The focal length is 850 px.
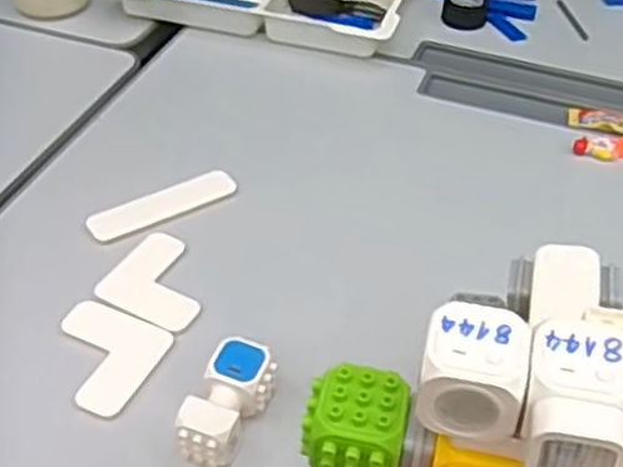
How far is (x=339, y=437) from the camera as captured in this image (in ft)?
0.905

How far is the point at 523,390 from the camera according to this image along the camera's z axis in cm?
24.2

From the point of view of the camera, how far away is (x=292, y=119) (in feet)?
2.205

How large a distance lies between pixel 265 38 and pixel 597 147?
1.002 ft

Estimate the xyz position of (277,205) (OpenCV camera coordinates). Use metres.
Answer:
(-0.024, -0.019, 0.599)

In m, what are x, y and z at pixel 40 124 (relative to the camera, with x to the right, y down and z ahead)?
(-0.208, -0.083, 0.654)

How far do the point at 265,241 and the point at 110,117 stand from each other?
18.7 cm

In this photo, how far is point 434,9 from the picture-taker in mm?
824

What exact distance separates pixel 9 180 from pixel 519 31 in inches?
18.86

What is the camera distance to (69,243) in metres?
0.561

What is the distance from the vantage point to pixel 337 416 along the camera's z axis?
10.93 inches

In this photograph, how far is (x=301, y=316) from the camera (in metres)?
0.532

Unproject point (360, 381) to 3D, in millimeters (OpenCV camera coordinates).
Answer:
(17, 50, 288)

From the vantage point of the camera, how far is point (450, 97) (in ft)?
2.334

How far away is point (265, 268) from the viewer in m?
0.554

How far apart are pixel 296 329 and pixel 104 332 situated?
0.378 ft

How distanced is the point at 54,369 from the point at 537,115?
429 millimetres

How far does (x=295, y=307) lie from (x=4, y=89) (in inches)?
12.66
